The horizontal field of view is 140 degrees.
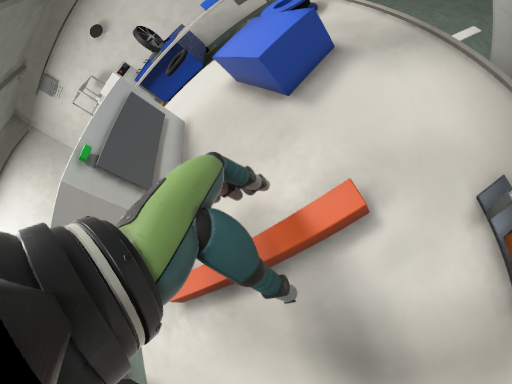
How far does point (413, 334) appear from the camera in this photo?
12.8 cm

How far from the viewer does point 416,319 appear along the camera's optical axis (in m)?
0.133

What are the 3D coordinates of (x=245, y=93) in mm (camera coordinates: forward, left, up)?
(452, 25, 230)

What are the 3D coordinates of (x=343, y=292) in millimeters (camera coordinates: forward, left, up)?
(191, -92, -106)

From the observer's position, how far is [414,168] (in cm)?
18.8

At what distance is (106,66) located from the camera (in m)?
3.864

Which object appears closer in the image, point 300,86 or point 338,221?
point 338,221

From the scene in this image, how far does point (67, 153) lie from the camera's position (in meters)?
5.255

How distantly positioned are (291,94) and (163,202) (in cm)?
34.3

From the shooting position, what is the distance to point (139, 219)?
0.259ft

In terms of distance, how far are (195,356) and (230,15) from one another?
18.586ft

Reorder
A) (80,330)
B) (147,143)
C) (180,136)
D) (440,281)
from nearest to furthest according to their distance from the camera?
1. (80,330)
2. (440,281)
3. (147,143)
4. (180,136)

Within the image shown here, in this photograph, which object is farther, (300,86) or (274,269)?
(300,86)

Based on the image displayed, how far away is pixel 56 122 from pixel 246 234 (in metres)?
8.306

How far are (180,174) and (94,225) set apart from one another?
0.056 metres

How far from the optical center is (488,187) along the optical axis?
0.119 metres

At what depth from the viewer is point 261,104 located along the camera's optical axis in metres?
0.397

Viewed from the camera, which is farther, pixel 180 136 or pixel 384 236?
pixel 180 136

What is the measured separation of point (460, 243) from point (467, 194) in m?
0.053

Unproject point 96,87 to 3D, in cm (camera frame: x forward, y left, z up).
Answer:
(421.9, 453.5, 297.1)

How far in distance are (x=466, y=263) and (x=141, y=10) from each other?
5.903m

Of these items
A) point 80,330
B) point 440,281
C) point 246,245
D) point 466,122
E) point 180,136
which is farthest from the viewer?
point 180,136

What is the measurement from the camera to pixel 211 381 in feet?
0.738
